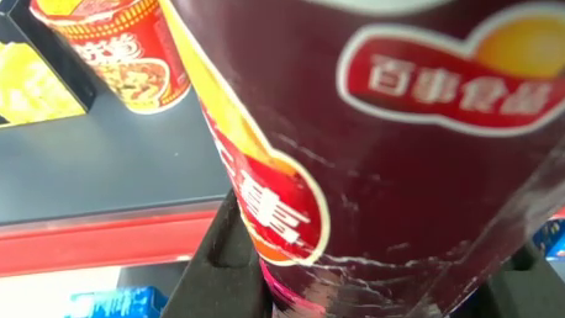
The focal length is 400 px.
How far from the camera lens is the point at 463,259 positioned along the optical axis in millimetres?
56

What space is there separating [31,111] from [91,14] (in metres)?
0.14

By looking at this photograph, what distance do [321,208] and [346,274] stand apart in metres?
0.02

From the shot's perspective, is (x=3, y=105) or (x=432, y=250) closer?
(x=432, y=250)

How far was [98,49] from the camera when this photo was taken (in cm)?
31.8

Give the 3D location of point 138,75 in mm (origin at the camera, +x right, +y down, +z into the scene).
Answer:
(-117, -68, 343)

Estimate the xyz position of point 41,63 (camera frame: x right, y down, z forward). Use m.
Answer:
(-0.199, -0.079, 0.354)

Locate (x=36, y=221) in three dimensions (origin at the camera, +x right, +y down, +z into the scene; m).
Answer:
(-0.188, 0.048, 0.325)

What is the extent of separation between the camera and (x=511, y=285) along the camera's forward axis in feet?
0.24

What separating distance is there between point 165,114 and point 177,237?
0.396ft

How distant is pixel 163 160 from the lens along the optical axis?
34.2 centimetres

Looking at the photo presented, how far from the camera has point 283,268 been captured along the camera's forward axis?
6.8 centimetres

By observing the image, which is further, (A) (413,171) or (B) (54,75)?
(B) (54,75)

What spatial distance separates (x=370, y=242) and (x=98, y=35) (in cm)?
30.6

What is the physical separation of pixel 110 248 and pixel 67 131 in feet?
0.42

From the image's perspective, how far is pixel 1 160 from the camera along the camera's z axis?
14.56 inches

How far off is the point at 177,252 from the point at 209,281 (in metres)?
0.26

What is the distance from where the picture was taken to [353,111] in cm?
3.8

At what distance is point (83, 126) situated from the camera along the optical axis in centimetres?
38.2

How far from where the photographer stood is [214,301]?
0.08 metres

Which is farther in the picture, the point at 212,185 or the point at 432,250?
the point at 212,185
